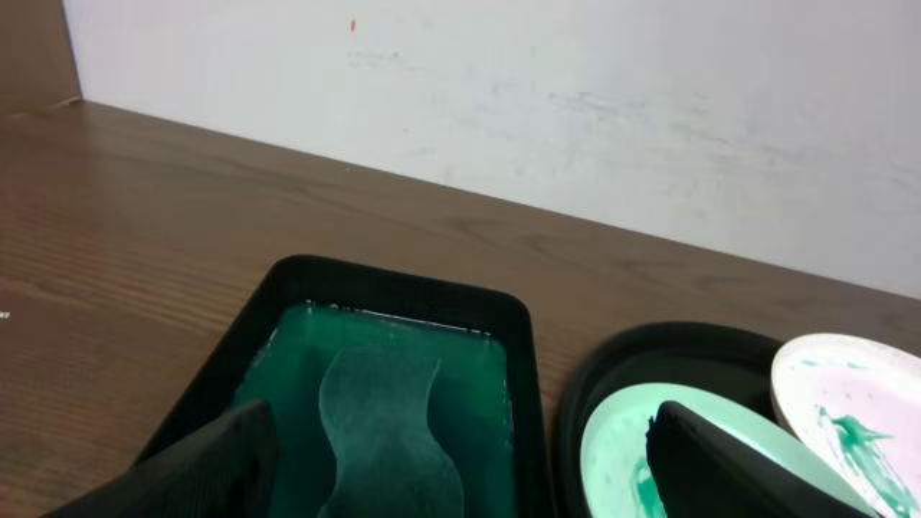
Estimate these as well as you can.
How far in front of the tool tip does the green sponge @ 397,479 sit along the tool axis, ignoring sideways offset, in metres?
Along the tool axis, the green sponge @ 397,479 sits beyond the tool tip by 0.086m.
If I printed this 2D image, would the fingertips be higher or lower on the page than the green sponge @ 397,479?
In the 2D image, the fingertips appear higher than the green sponge @ 397,479.
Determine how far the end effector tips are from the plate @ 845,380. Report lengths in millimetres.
The Euclidean distance from the gripper fingertips to the plate @ 845,380 is 438mm.
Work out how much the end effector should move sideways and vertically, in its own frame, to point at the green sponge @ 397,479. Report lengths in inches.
The alignment correction needed for the green sponge @ 397,479 in the gripper's frame is 1.2in to the left and 4.9in down.
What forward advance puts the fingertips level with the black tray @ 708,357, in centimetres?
The along-axis distance from the fingertips to the black tray @ 708,357 works out to 25.6cm.
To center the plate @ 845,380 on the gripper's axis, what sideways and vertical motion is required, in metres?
To line the gripper up with the plate @ 845,380 in its own frame, it should move 0.320m to the right and 0.189m down.
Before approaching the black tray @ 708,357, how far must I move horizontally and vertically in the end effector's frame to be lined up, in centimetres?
To line the gripper up with the black tray @ 708,357 in its own frame, it should move 21.4cm to the right and 18.3cm down.
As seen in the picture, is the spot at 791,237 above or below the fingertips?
The spot at 791,237 appears above the fingertips in the picture.
